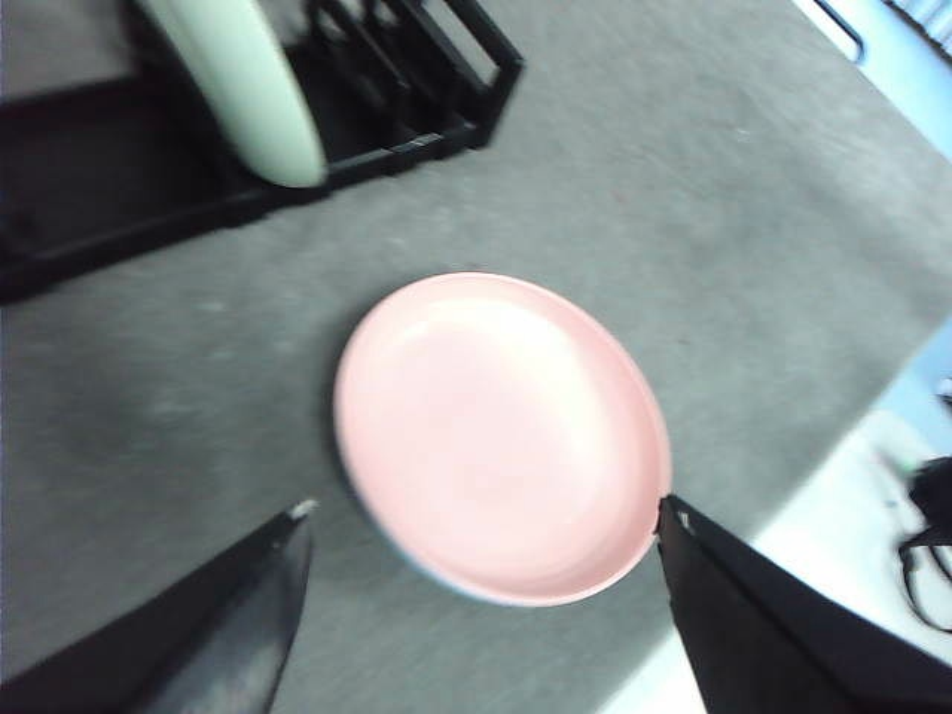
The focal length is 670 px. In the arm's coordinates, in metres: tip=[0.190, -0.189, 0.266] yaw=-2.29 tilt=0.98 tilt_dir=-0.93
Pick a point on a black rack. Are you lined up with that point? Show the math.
Black rack: at (121, 170)
Going straight down, the gripper lands at: (332, 698)
Gap right in the image ≈ -0.161 m
Gap up in the image ≈ 0.270 m
Image right, in the arm's axes = (cos(yaw), sin(yaw)) = (cos(-2.29), sin(-2.29)) = (-0.659, -0.752)
Image up, in the arm's axes = (-sin(yaw), cos(yaw)) = (0.752, -0.659)
Move = gap right × image right + gap up × image up = -0.161 × (-0.659, -0.752) + 0.270 × (0.752, -0.659) = (0.309, -0.057) m
Goal = tip + move = (0.190, -0.189) + (0.309, -0.057) = (0.499, -0.246) m
Length of the move = √(0.309² + (-0.057)²) = 0.314 m
Lined up (within 0.02 m)? 0.314 ≥ 0.02, so no
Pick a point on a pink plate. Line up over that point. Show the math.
Pink plate: at (503, 438)
Going straight down, the gripper lands at: (332, 698)
Gap right in the image ≈ 0.082 m
Gap up in the image ≈ 0.141 m
Image right, in the arm's axes = (cos(yaw), sin(yaw)) = (cos(-2.29), sin(-2.29)) = (-0.659, -0.752)
Image up, in the arm's axes = (-sin(yaw), cos(yaw)) = (0.752, -0.659)
Move = gap right × image right + gap up × image up = 0.082 × (-0.659, -0.752) + 0.141 × (0.752, -0.659) = (0.052, -0.155) m
Goal = tip + move = (0.190, -0.189) + (0.052, -0.155) = (0.242, -0.344) m
Length of the move = √(0.052² + (-0.155)²) = 0.163 m
Lined up before moving (within 0.02 m)? 0.163 ≥ 0.02, so no
